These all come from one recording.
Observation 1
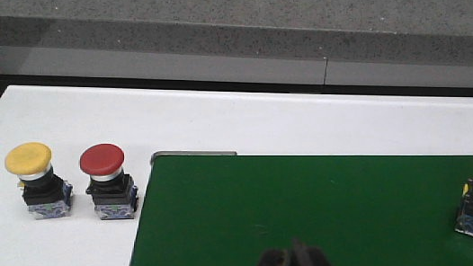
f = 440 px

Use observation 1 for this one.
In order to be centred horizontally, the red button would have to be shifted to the right.
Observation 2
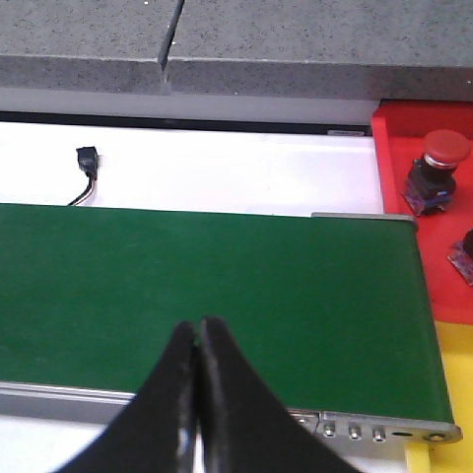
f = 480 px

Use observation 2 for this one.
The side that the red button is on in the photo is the right.
